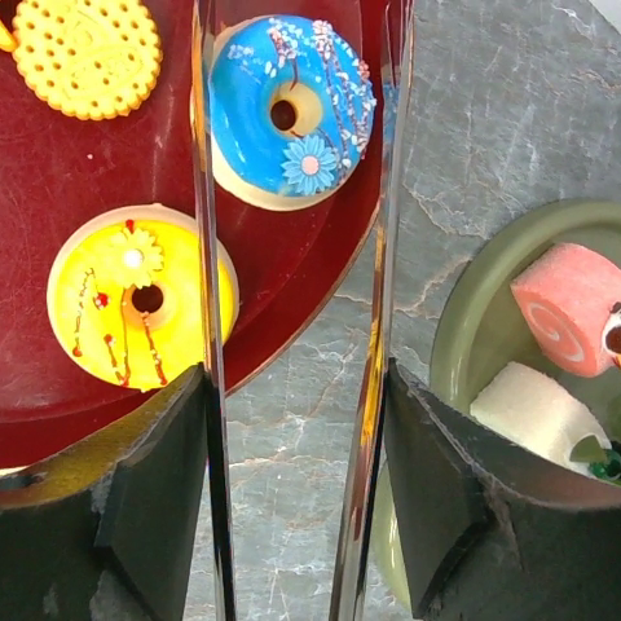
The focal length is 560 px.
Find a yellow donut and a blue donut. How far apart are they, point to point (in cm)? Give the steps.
Yellow donut: at (124, 298), depth ~ 19.9 cm
Blue donut: at (287, 64), depth ~ 19.0 cm
Difference in the image plane ~ 9.8 cm
Depth difference = 19.9 - 19.0 = 0.9 cm
Total distance = sqrt(difference in the image plane**2 + depth difference**2) = sqrt(9.8**2 + 0.9**2) = 9.8 cm
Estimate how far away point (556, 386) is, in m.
0.265
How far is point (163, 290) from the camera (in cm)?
20.3
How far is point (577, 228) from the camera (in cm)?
27.5
